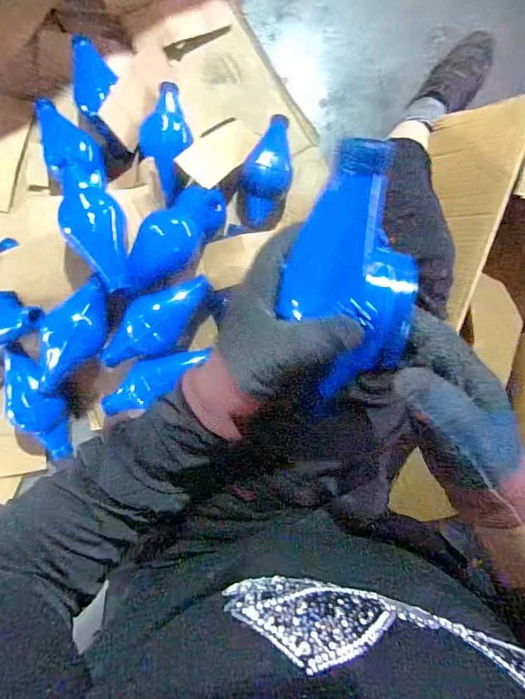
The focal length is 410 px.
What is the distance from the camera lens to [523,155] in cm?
49.6

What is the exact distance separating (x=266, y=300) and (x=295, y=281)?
23mm

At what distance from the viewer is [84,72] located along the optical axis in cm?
62.4

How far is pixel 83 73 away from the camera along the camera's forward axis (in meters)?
0.623

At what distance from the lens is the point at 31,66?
2.309 feet

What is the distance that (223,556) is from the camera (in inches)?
11.94

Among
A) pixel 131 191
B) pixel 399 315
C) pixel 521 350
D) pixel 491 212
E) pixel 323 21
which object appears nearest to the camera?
pixel 399 315

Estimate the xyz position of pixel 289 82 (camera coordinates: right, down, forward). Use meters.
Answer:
(0.049, -0.496, 0.741)

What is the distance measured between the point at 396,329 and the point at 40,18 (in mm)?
841

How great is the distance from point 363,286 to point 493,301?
1.491 feet

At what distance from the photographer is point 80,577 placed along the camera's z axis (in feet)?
0.891

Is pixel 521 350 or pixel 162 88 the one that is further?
pixel 162 88

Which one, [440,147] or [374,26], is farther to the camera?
[374,26]

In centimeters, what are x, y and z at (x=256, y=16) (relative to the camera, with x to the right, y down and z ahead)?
(-1.1, -60.4, 72.2)

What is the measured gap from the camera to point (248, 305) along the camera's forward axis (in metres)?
0.267

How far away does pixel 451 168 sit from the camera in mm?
570

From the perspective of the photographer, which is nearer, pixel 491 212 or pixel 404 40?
pixel 491 212

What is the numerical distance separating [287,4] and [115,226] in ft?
1.821

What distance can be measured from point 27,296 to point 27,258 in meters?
0.058

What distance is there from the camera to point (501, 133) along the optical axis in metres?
0.531

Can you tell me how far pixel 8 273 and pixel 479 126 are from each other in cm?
71.0

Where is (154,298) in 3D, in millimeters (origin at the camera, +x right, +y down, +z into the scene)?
(-153, -73, 579)

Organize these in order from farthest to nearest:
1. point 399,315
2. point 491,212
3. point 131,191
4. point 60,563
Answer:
point 131,191 > point 491,212 > point 60,563 > point 399,315
